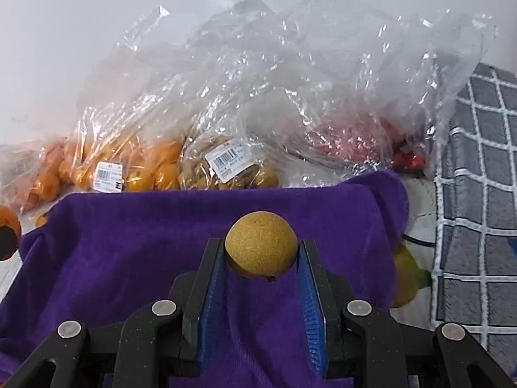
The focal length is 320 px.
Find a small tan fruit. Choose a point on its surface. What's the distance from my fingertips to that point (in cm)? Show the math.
Where the fingertips would meet: at (263, 254), depth ≈ 12.9 cm
Small tan fruit: at (262, 243), depth ≈ 11.1 cm
Forward = object depth - fingertip depth = 11.1 - 12.9 = -1.8 cm
Right of the fingertips ≈ -0.1 cm
Down from the fingertips ≈ -0.9 cm
Total distance = √(forward² + right² + down²) = √((-1.8)² + (-0.1)² + (-0.9)²) = 2.0 cm
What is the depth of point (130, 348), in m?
0.060
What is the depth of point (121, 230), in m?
0.302
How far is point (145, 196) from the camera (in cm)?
29.7
